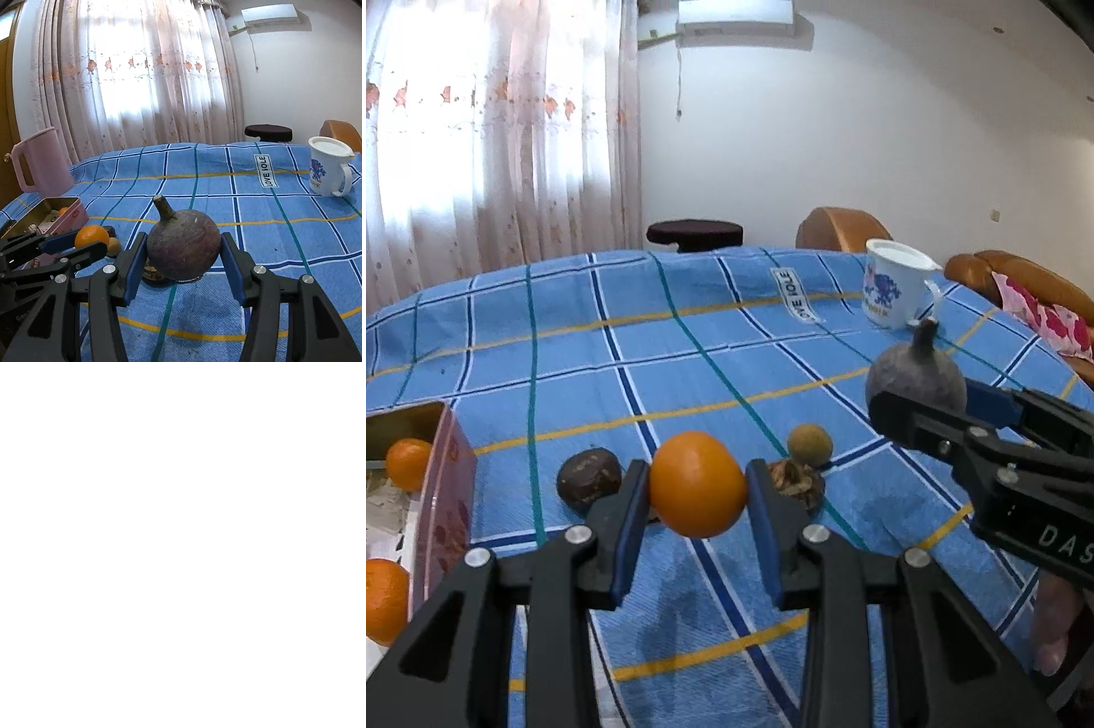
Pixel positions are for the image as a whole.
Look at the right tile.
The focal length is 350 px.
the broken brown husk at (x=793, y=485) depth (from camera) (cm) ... 16.6
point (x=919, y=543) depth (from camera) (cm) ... 15.3
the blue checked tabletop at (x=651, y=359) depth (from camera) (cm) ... 29.9
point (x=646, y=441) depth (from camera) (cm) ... 21.1
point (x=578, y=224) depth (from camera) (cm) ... 162.8
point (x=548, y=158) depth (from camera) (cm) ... 123.2
